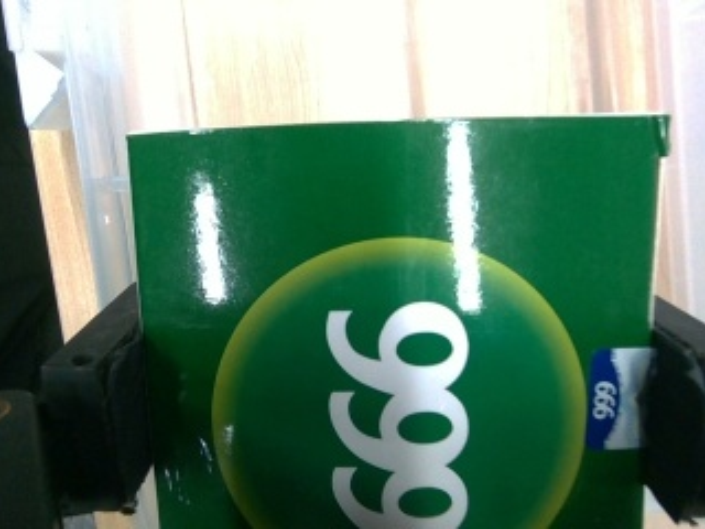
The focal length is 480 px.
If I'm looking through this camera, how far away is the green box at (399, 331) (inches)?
2.8
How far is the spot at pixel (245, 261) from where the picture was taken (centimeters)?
6.9
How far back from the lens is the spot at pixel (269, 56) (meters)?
0.193
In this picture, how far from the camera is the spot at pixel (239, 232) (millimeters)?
69
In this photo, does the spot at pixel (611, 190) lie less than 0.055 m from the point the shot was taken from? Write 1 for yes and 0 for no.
0
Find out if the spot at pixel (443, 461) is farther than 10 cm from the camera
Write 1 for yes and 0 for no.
0
